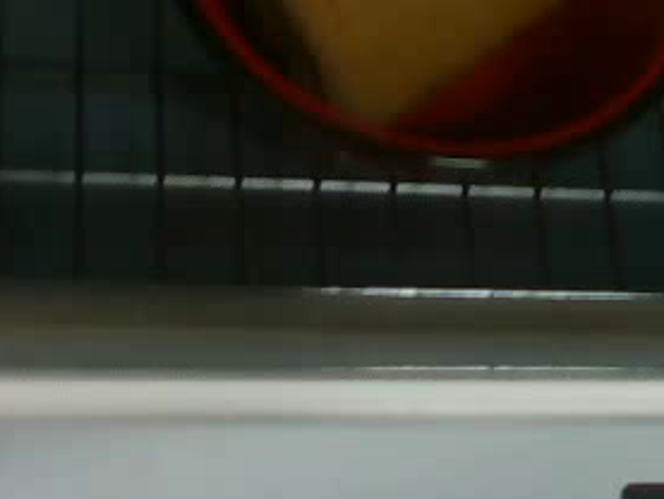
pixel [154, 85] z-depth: 49.7 cm.
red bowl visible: Yes.
